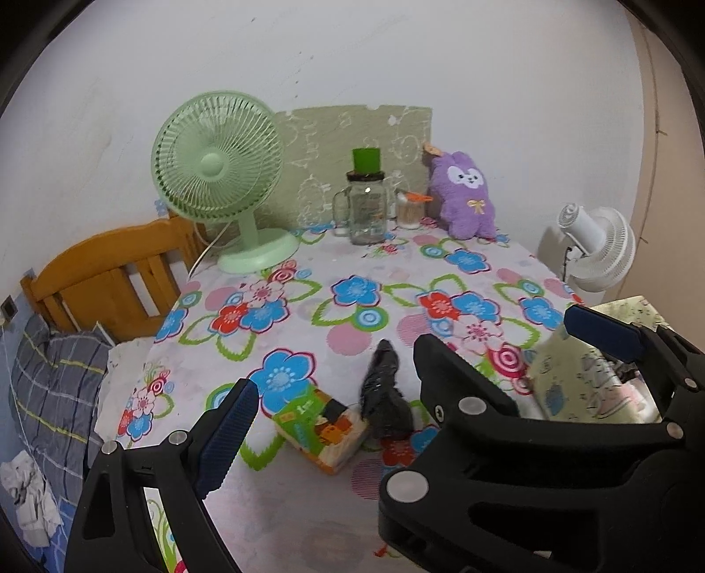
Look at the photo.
Q1. For my lab report, what is the width of the small jar near (408, 210)? Reply in plain English.
A1. 67 mm, roughly.

Q2. For the purple plush bunny near (464, 194) and the floral tablecloth near (353, 282), which is farther from the camera? Reply in plain English.
A2. That's the purple plush bunny.

